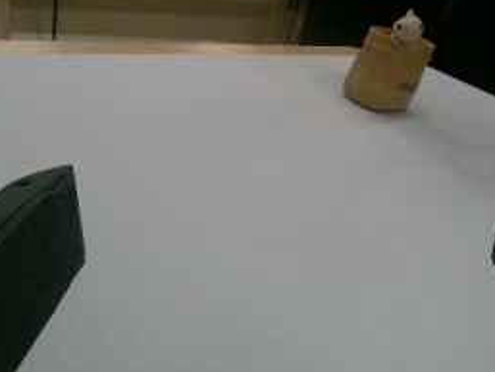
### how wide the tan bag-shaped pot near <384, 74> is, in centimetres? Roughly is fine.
About 7cm.

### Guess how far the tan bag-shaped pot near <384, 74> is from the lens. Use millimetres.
About 442mm.

